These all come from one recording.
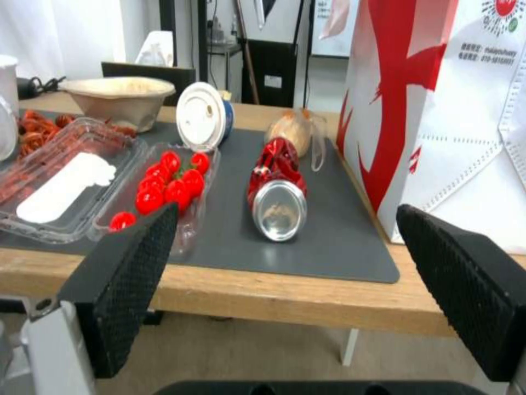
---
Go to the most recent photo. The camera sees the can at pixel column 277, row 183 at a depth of 268mm.
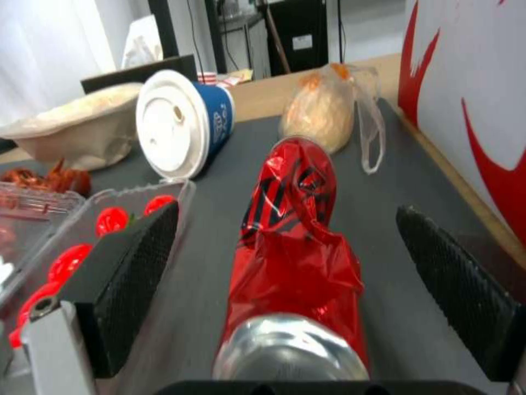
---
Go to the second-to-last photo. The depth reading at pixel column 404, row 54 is 277mm.
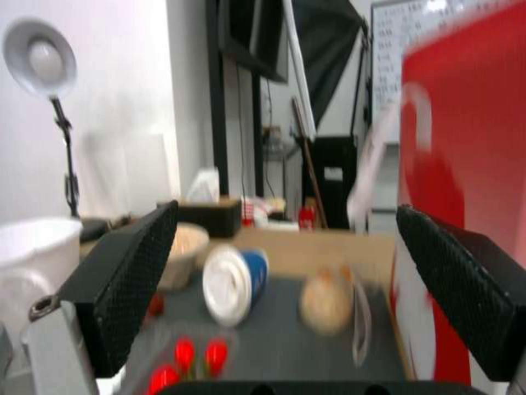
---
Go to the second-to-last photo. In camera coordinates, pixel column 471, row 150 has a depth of 180mm.
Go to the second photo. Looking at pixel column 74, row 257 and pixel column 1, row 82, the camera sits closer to pixel column 74, row 257.
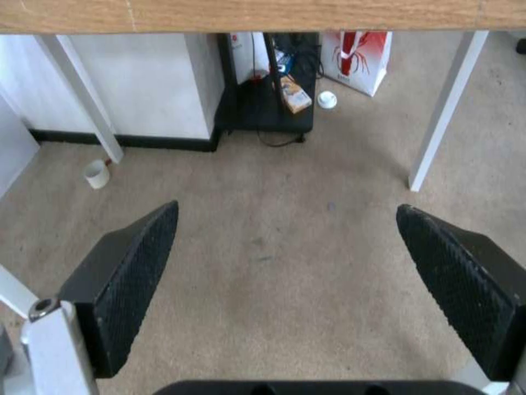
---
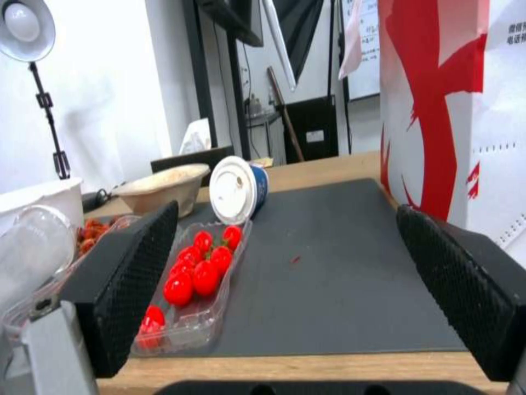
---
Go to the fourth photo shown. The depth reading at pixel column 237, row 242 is 970mm.
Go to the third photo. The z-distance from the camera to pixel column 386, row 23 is 2132mm.
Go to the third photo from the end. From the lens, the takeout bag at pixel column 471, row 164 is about 177mm away.
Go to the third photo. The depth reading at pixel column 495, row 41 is 150mm.
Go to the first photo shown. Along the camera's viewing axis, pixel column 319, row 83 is 2800mm out.
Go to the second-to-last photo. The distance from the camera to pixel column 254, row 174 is 1111mm.
